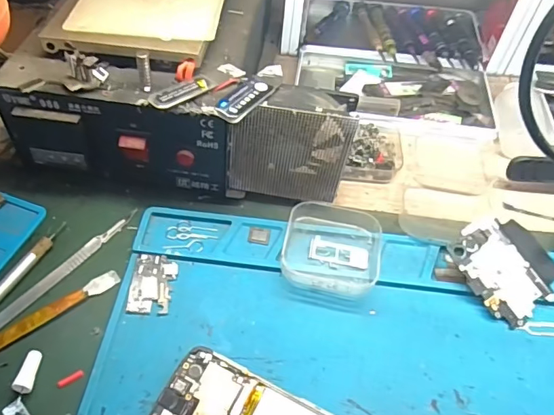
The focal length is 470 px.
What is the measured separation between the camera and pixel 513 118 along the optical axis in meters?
0.42

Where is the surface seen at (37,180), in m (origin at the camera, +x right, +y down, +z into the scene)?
(-0.191, -0.022, 0.357)

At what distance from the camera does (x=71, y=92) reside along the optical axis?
11.30 inches

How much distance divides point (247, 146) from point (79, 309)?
155 mm

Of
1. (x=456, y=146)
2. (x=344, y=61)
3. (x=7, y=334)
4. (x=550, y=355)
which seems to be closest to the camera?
(x=7, y=334)

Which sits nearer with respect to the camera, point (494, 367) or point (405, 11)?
point (494, 367)

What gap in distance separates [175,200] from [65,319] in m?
0.12

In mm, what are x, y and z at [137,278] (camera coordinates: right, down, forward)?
(-93, 47, 304)

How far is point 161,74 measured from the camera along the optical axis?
31.3cm

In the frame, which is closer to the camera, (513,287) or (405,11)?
(513,287)

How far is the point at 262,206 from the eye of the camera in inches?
14.18

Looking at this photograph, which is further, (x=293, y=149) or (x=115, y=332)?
(x=293, y=149)

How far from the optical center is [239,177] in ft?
1.14

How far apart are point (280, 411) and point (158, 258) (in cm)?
12.6

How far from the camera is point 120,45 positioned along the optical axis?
299 millimetres

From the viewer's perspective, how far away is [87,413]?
0.25m

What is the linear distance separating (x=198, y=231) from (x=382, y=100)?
0.714 feet

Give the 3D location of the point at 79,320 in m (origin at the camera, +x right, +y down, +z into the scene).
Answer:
(-0.124, 0.071, 0.285)

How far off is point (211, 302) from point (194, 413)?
71mm

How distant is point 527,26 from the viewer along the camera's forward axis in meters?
0.45

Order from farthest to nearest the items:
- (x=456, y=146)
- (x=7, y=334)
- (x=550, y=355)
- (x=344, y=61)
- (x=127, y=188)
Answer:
(x=344, y=61) → (x=456, y=146) → (x=127, y=188) → (x=550, y=355) → (x=7, y=334)

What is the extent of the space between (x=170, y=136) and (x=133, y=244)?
0.08 m

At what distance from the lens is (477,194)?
1.261 feet
